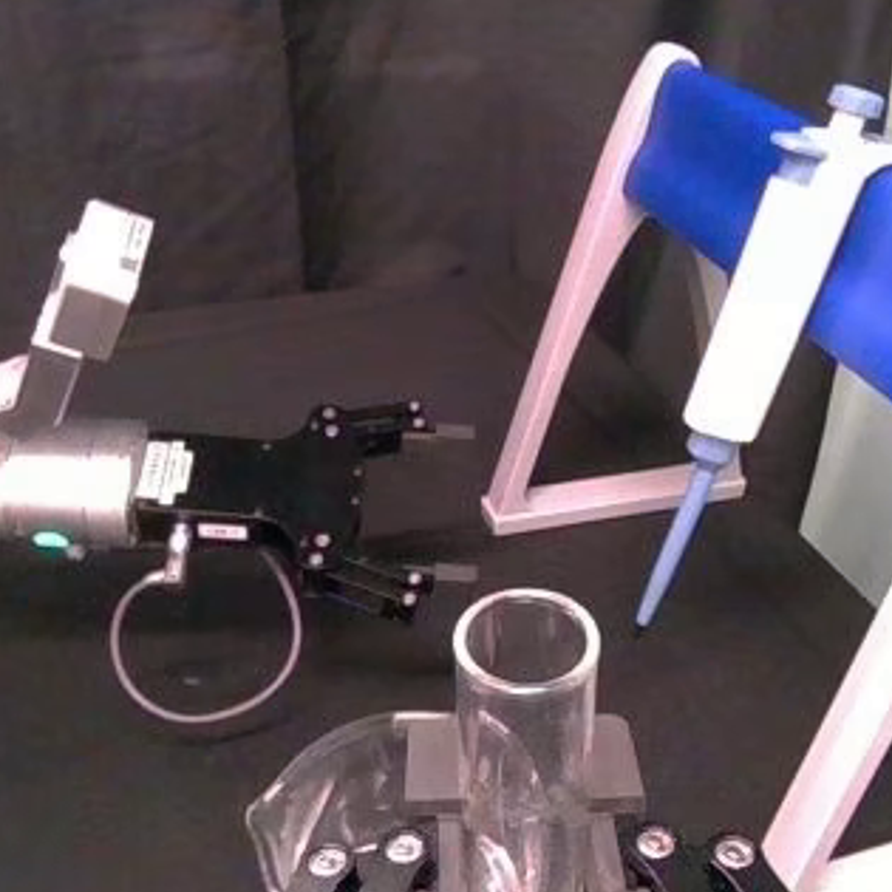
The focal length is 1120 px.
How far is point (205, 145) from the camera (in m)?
0.85
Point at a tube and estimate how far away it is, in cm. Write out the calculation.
Position in the image: (528, 647)
Edge pixels: (465, 784), (584, 784)
Apparent size = 584 - 465 = 119 px
Real size ≈ 1.5 cm
Distance from the camera = focal length · real size / apparent size = 1120 · 1.5 / 119 = 14.1 cm
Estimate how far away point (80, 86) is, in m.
0.80
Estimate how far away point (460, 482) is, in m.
0.70
